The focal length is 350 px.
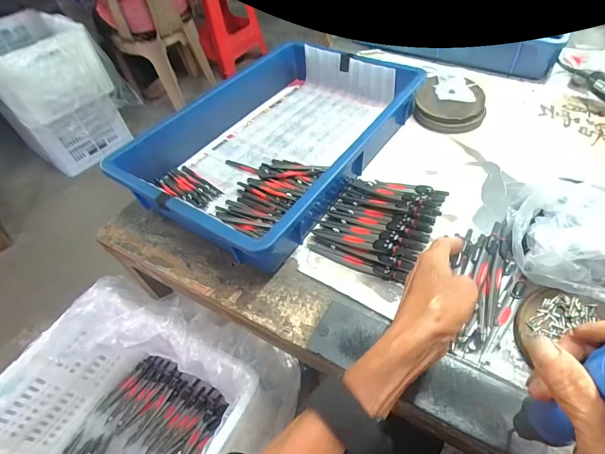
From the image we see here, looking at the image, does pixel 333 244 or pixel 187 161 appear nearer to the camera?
pixel 333 244

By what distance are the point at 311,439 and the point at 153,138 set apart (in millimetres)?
437

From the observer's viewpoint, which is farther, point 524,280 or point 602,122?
point 602,122

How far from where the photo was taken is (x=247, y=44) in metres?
1.97

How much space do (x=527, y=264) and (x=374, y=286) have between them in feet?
0.55

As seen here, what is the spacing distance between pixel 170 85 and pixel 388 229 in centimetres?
155.8

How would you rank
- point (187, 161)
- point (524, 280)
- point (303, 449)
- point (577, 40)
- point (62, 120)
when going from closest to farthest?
1. point (303, 449)
2. point (524, 280)
3. point (187, 161)
4. point (577, 40)
5. point (62, 120)

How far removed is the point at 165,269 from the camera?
44.4cm

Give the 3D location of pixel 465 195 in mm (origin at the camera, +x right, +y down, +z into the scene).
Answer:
(225, -44, 474)

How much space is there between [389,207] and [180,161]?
0.34m

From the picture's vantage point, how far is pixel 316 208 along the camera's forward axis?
467 millimetres

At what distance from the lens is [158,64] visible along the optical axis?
1.57 metres

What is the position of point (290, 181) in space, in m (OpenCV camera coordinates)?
(-0.015, -0.065, 0.506)

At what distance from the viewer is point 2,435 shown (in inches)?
21.13

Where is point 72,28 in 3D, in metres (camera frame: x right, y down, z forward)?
(-0.804, -0.700, 1.297)

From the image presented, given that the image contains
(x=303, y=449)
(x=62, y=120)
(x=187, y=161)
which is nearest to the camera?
(x=303, y=449)

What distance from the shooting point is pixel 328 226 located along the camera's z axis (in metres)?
0.45

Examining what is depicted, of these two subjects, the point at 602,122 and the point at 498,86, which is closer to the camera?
the point at 602,122

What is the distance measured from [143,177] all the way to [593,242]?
0.54m

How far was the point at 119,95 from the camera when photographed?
153.0cm

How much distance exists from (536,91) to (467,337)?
1.677 feet

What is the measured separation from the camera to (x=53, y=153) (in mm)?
1397

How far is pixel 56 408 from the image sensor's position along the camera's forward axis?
0.61 meters
